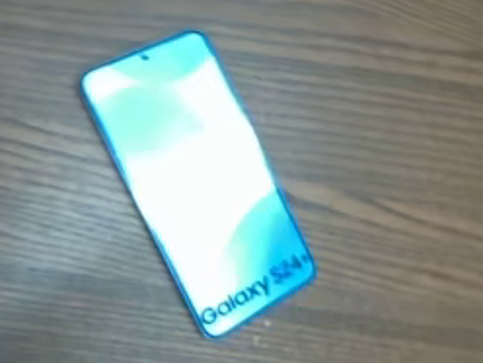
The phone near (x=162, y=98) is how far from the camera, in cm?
34 centimetres.
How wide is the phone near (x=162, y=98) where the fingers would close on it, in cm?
The phone near (x=162, y=98): about 8 centimetres.
